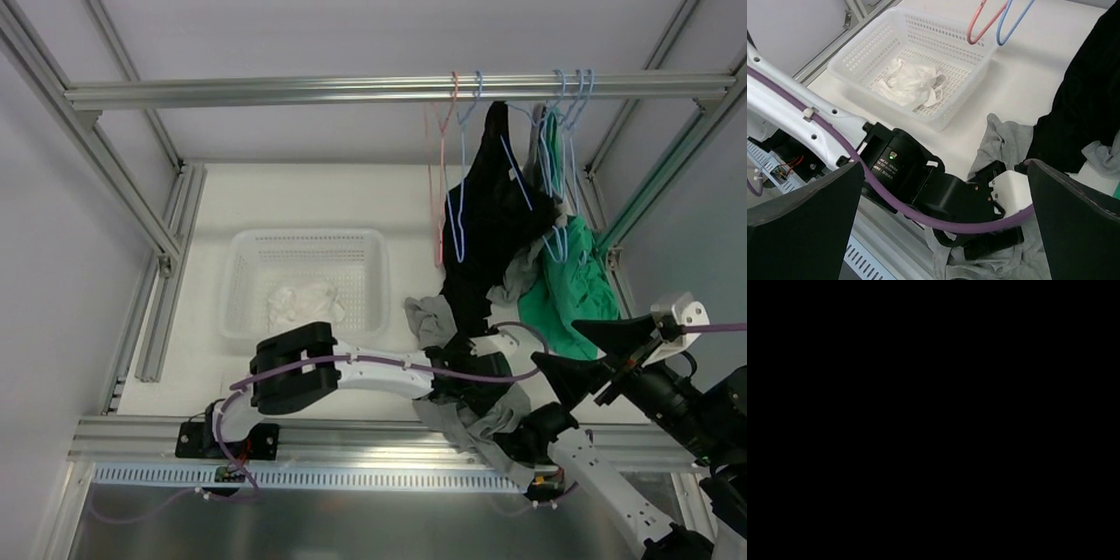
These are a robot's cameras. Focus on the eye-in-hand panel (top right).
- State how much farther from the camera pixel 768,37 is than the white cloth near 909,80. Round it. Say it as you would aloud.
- Fifteen centimetres
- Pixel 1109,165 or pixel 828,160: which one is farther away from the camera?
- Pixel 1109,165
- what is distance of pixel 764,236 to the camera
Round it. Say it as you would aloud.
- Seven centimetres
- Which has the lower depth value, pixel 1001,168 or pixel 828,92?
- Pixel 1001,168
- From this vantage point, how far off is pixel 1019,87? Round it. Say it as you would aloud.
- Sixty-five centimetres
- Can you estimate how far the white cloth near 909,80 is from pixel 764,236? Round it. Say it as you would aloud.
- Sixty-one centimetres
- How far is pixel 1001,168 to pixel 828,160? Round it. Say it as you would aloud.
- Twenty-four centimetres
